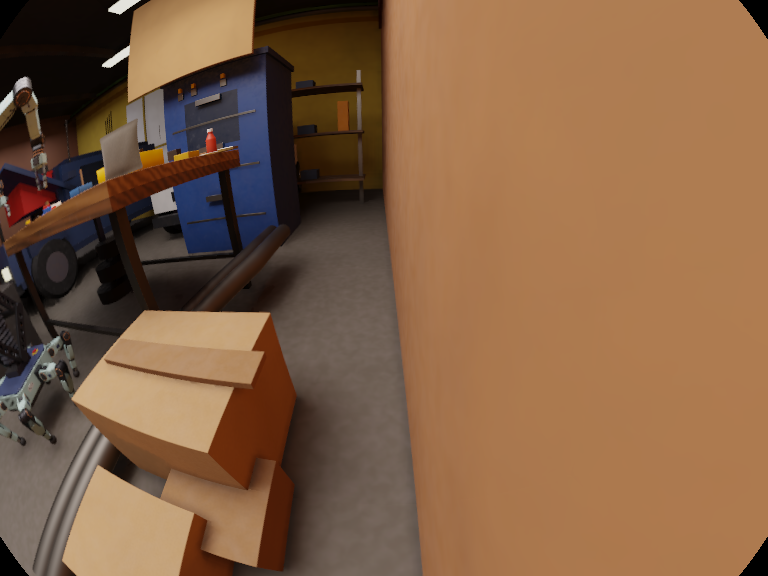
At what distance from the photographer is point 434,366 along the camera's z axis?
0.436 meters

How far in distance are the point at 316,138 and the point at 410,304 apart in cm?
437.6

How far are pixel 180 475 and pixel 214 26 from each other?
2587mm

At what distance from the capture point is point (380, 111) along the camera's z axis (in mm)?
3912

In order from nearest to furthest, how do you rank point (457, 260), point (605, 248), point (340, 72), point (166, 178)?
point (605, 248) < point (457, 260) < point (166, 178) < point (340, 72)

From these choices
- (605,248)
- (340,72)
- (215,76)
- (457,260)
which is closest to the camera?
(605,248)

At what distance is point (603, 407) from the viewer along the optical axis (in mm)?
78

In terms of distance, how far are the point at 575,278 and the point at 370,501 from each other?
2.590 ft

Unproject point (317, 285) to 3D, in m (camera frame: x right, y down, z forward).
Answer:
(-0.407, -0.015, 1.655)

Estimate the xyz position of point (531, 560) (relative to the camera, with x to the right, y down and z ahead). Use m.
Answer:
(0.090, 0.166, 0.090)

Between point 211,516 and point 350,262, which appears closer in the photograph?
point 211,516

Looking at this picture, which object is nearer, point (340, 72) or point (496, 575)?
point (496, 575)

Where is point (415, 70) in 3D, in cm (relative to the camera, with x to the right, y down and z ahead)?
(7.0, -48.3, 47.7)

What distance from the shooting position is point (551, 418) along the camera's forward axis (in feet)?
0.374

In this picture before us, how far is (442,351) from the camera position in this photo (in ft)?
1.245

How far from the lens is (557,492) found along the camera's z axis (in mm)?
93

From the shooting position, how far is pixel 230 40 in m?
1.175

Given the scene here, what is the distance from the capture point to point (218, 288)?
110.7 cm

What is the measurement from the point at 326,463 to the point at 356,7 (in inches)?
202.64

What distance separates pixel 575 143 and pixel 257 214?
93.08 inches

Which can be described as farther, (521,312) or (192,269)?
(192,269)

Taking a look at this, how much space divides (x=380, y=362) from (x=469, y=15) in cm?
109.8

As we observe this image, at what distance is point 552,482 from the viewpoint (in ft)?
0.327
